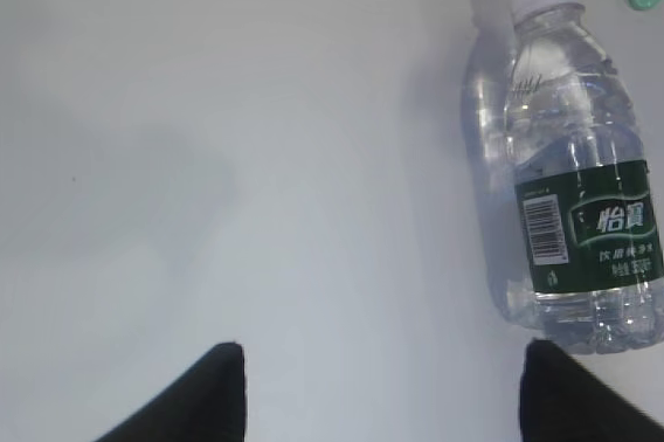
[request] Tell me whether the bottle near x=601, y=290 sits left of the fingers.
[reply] No
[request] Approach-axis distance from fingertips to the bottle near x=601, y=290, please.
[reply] 0.125 m
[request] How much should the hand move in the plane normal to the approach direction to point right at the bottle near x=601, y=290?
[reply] 0.097 m right and 0.042 m down
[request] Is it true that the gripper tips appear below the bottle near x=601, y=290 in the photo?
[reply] Yes
